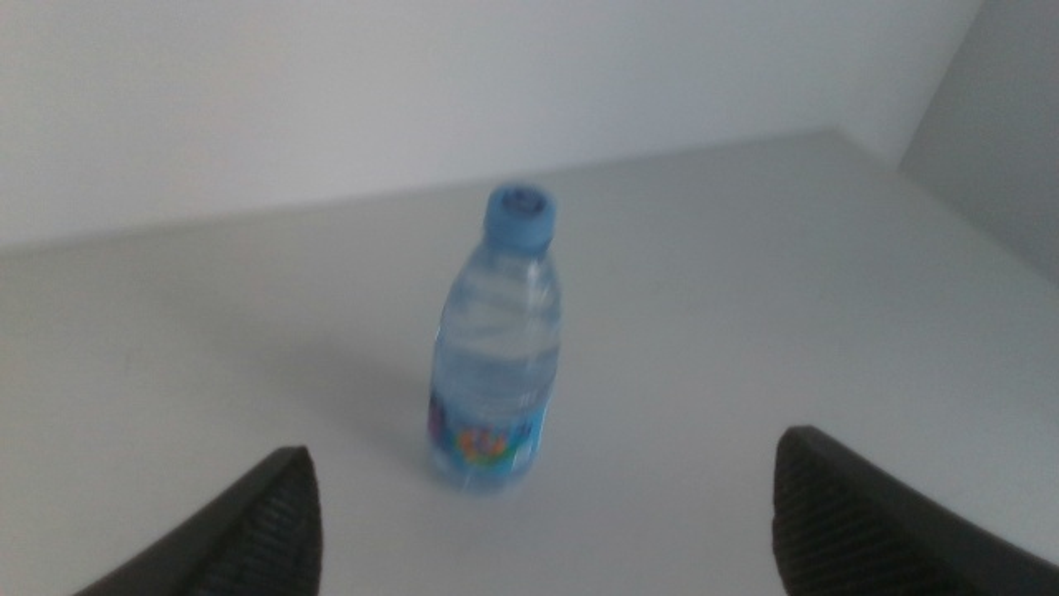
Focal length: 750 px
1. For this photo, is the blue cap or the bottle closer to the camera?
The blue cap.
2. gripper aperture needed for the blue cap?
Roughly 30 millimetres.
